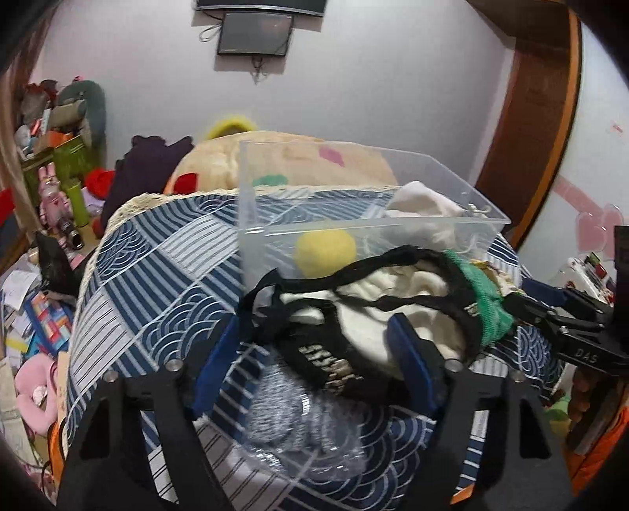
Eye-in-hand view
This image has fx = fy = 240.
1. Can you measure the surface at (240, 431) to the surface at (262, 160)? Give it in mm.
245 mm.
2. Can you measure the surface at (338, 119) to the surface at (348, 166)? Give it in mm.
1328 mm.
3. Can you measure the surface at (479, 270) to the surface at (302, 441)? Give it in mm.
161 mm.
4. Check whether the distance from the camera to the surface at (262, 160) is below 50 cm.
Yep.
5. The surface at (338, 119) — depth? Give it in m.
1.373 m.
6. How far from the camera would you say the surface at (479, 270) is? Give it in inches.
5.9 in.
